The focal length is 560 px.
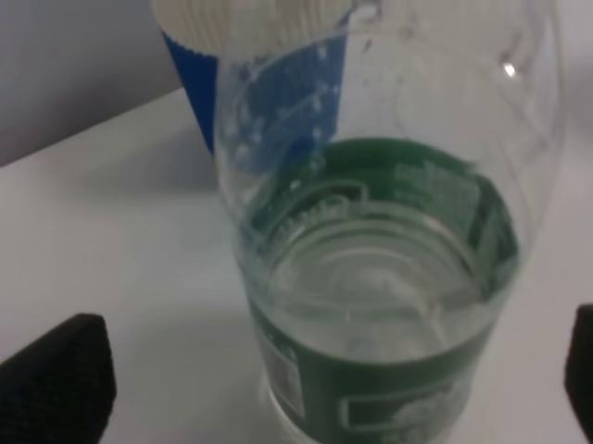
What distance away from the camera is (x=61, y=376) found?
4.13 inches

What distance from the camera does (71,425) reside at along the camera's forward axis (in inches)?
4.27

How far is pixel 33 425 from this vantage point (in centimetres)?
9.6

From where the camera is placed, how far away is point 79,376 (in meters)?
0.111

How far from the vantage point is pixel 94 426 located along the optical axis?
11.7 centimetres

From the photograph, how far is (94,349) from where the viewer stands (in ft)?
0.387

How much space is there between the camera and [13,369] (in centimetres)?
9.9

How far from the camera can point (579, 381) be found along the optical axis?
0.386 feet
